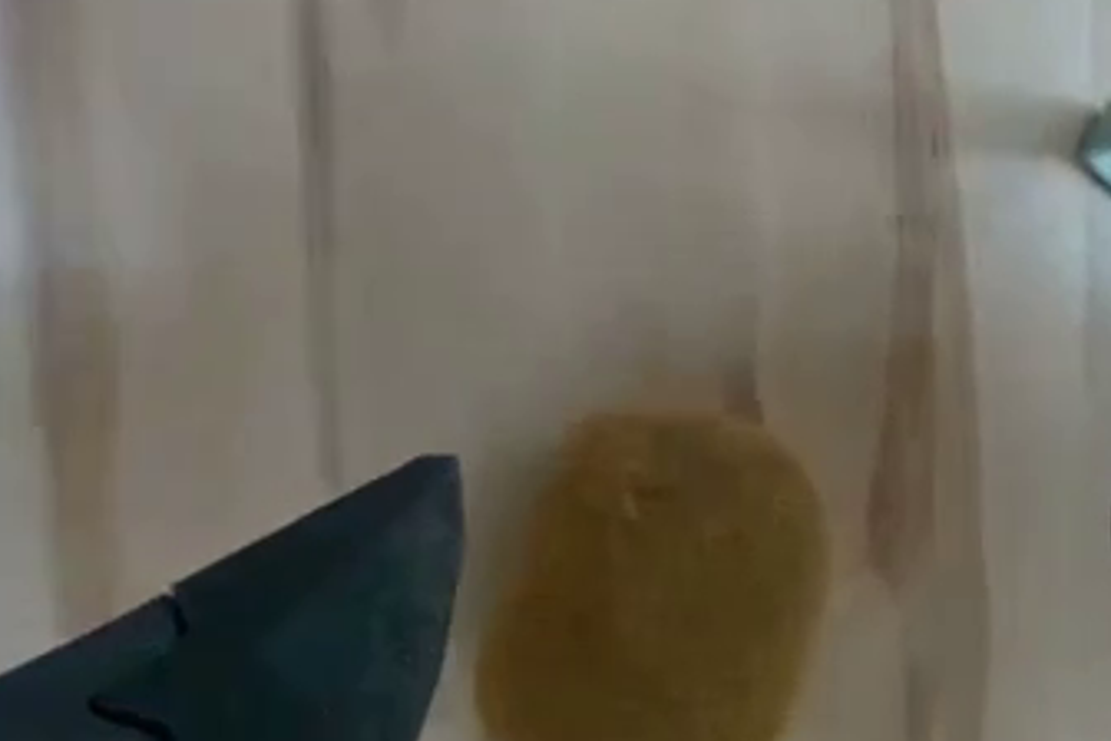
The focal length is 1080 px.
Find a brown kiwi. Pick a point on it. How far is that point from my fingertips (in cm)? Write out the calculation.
Where the fingertips would meet: at (821, 510), depth ≈ 10.9 cm
Brown kiwi: at (649, 616), depth ≈ 17.8 cm
Ahead = object depth - fingertip depth = 17.8 - 10.9 = 6.9 cm
Right of the fingertips ≈ -2.2 cm
Down from the fingertips ≈ 2.9 cm
Total distance = sqrt(ahead^2 + right^2 + down^2) = sqrt(6.9^2 + (-2.2)^2 + 2.9^2) = 7.8 cm
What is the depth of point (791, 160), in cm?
22.5
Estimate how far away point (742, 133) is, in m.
0.220
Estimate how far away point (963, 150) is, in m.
0.242
